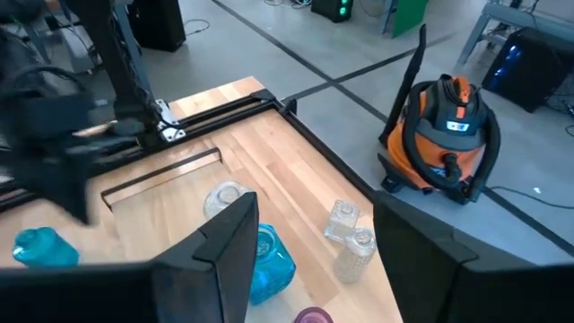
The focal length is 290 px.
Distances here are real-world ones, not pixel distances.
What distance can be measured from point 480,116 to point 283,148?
3.913 ft

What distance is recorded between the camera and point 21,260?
1.550ft

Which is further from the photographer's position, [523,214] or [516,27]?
[516,27]

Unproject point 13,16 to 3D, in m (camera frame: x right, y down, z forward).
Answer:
(-0.260, -0.136, 0.276)

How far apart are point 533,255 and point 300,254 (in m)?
1.598

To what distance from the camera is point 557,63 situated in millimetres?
2162

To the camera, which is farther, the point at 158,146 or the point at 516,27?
the point at 516,27

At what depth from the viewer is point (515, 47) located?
2.326 metres

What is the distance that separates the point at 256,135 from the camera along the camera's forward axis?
81.3 centimetres

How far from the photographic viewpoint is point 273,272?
32.1cm

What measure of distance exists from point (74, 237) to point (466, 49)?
3.376 m

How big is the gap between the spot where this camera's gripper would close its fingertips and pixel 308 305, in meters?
0.325

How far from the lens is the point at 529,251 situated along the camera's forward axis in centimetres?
151.9

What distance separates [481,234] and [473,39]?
206.6cm

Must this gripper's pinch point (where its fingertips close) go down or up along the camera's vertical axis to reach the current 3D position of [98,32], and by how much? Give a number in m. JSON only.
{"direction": "up", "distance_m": 0.253}

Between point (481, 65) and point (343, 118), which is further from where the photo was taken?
point (481, 65)

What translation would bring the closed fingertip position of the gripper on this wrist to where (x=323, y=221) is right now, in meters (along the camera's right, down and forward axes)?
(0.071, 0.117, 0.529)

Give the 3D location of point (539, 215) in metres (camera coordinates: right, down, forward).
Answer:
(1.481, 0.330, 1.679)

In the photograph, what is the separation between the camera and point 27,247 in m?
0.472

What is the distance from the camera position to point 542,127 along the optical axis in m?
2.243

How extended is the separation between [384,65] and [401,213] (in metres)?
2.951

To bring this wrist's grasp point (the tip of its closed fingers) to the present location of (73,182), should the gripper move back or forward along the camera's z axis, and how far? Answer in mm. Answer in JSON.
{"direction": "forward", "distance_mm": 196}

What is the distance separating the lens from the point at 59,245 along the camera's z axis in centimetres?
51.0

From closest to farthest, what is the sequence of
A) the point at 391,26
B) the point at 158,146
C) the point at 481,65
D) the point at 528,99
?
the point at 158,146
the point at 528,99
the point at 481,65
the point at 391,26

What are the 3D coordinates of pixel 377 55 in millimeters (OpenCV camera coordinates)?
(910, -1041, 2891)

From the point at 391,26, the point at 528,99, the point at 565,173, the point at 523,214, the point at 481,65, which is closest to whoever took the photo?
the point at 523,214

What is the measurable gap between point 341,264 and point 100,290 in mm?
527
